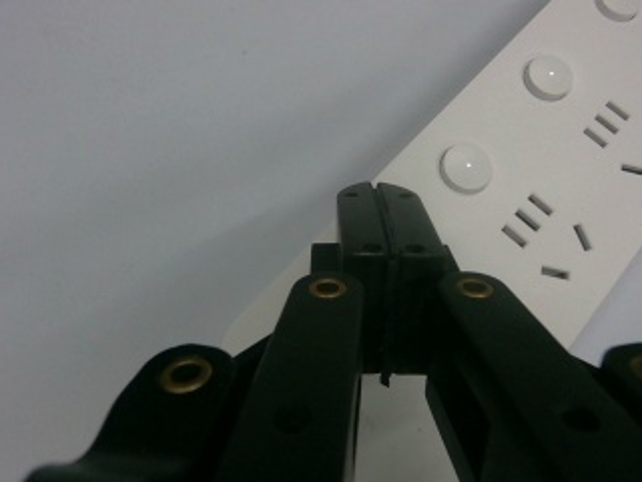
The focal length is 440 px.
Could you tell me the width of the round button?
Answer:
15 mm or so.
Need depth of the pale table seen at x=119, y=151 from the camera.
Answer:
Approximately 150 mm.
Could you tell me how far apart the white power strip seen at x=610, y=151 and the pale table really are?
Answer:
They're about 158 mm apart.
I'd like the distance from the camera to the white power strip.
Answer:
It's 128 mm away.
